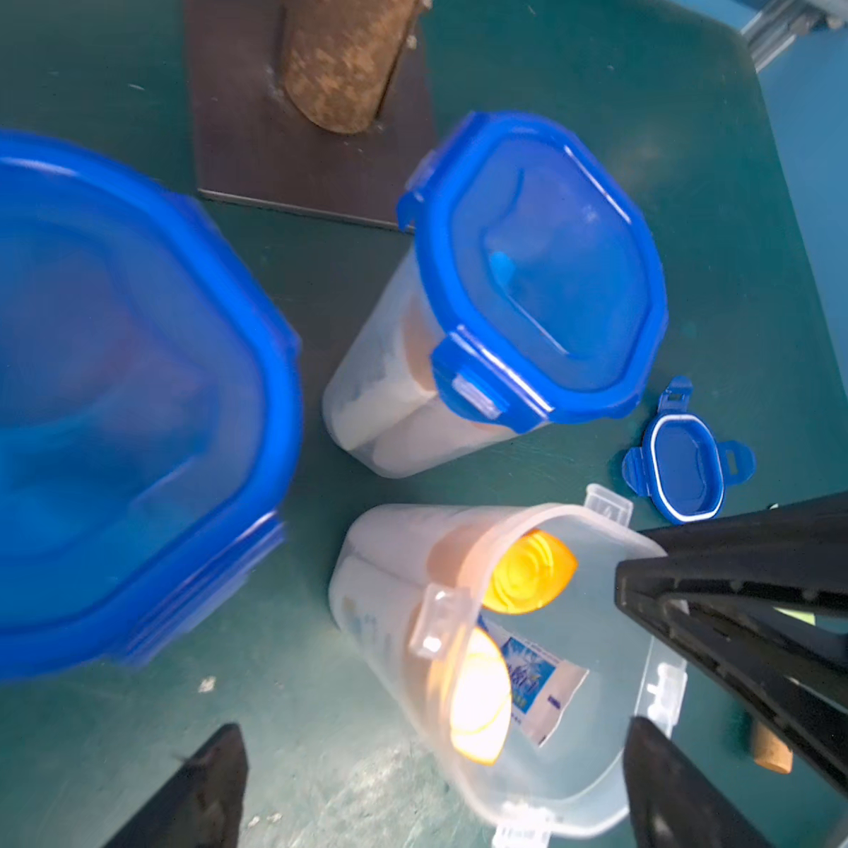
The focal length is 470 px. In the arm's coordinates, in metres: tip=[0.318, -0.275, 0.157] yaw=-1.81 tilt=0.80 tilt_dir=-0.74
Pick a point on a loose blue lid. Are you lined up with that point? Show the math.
Loose blue lid: pixel (681, 458)
Spot straight below the gripper: (293, 641)
Gap right in the image ≈ 0.279 m
Gap up in the image ≈ 0.107 m
Image right, in the arm's axes = (cos(yaw), sin(yaw)) = (cos(-1.81), sin(-1.81)) = (-0.237, -0.972)
Image up, in the arm's axes = (-sin(yaw), cos(yaw)) = (0.972, -0.237)
Move = gap right · image right + gap up · image up = 0.279 · (-0.237, -0.972) + 0.107 · (0.972, -0.237) = (0.038, -0.297) m
Target = tip + move = (0.318, -0.275) + (0.038, -0.297) = (0.356, -0.572) m
Distance to move = √(0.038² + (-0.297)²) = 0.299 m
Lined up (within 0.02 m)? 0.299 ≥ 0.02, so no
